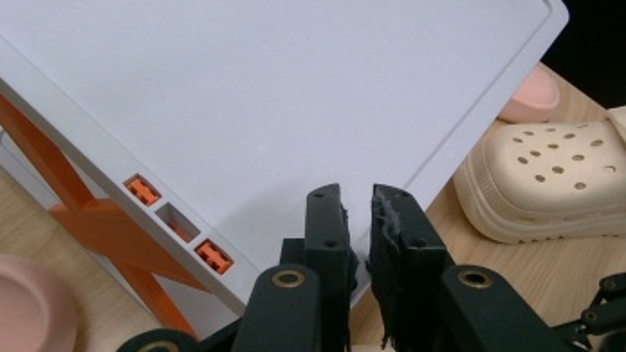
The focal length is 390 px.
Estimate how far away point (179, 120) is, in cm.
11.9
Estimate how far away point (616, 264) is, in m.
0.369
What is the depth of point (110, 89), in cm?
11.7
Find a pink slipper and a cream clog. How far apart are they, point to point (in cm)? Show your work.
Pink slipper: at (6, 307), depth ≈ 20.6 cm
Cream clog: at (594, 179), depth ≈ 30.9 cm
Offset in the image plane ≈ 39.3 cm
Depth offset = 30.9 − 20.6 = 10.3 cm
Distance = √(offset in the image plane² + depth offset²) = √(39.3² + 10.3²) = 40.6 cm
